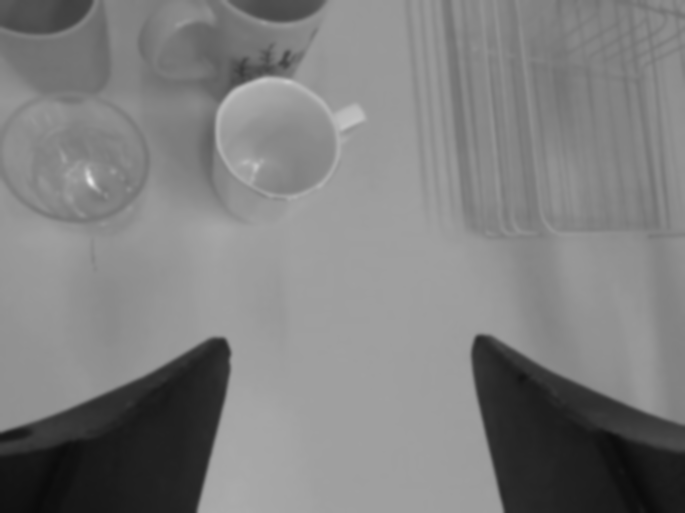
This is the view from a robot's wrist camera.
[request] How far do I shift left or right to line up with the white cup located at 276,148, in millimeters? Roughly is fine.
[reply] left by 63 mm
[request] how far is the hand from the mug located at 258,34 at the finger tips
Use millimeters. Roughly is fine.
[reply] 238 mm
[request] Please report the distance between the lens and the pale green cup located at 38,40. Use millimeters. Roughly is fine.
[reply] 273 mm
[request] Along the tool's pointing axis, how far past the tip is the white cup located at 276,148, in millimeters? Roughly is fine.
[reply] 260 mm
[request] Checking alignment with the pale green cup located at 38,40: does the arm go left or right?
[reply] left
